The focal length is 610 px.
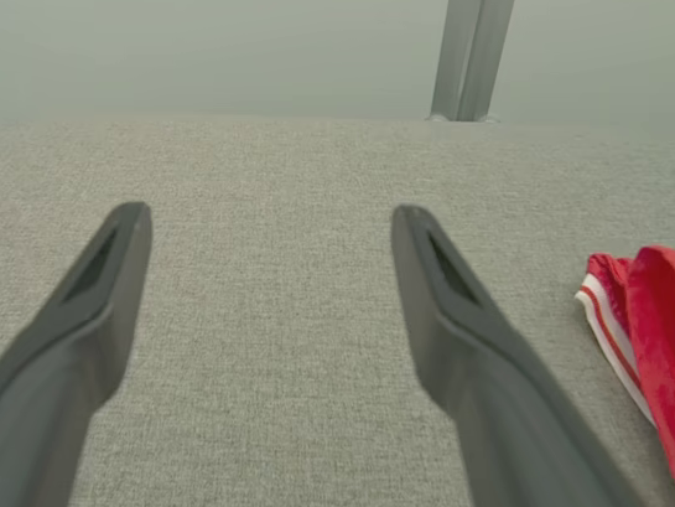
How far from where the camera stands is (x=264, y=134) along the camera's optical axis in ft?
1.479

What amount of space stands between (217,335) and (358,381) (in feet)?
0.220

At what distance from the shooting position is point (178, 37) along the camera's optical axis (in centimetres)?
72.2

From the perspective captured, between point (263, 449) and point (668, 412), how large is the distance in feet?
0.501

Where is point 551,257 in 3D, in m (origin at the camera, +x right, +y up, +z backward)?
(0.114, -0.001, -0.343)

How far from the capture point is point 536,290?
320 mm

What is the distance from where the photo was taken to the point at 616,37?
76.6 cm

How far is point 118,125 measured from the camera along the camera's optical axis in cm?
45.5

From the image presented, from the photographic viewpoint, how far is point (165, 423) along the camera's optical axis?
0.795ft

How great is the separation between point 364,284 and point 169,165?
17.1cm

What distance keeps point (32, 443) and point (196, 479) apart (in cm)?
17.7

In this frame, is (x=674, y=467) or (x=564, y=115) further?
(x=564, y=115)

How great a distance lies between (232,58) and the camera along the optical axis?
0.745 metres

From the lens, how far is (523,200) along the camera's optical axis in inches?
15.27

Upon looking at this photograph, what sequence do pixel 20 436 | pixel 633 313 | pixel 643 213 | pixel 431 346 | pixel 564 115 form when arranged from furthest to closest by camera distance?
pixel 564 115, pixel 643 213, pixel 633 313, pixel 431 346, pixel 20 436

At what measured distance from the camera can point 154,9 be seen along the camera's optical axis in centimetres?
69.7

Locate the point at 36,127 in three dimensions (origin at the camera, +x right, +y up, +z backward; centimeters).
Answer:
(-24.3, 10.2, -45.3)

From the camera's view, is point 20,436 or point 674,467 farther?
point 674,467

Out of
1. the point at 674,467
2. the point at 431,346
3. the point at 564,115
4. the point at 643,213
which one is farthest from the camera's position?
the point at 564,115

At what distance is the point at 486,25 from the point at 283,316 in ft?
1.942

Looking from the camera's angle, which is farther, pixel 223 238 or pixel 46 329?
pixel 223 238

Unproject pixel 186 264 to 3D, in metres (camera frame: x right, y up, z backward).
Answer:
(-0.080, -0.006, -0.315)

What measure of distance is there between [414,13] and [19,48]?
0.507 metres
